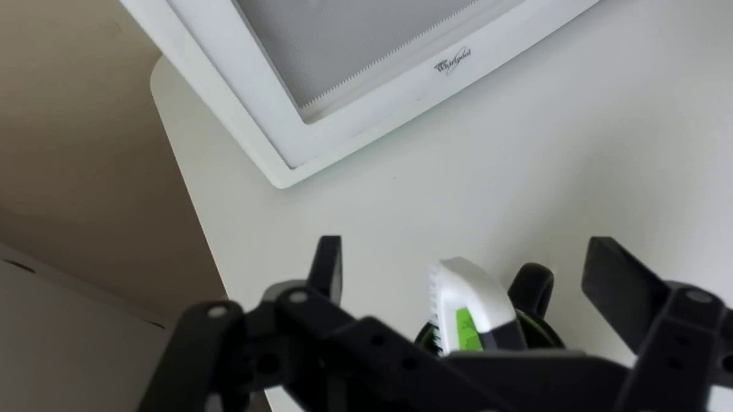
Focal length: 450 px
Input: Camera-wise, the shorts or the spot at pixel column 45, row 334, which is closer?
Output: shorts not visible
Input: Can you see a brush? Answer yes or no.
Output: yes
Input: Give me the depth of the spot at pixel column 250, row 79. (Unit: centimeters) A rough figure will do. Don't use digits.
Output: thirty-six centimetres
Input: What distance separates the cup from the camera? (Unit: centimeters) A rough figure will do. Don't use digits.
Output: thirty centimetres
